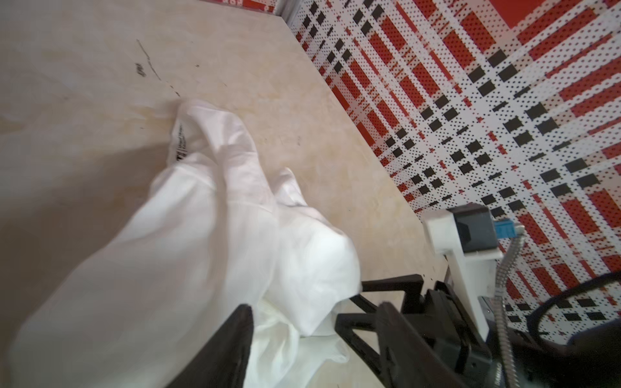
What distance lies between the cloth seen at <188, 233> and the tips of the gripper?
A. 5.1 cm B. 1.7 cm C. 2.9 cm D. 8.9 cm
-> D. 8.9 cm
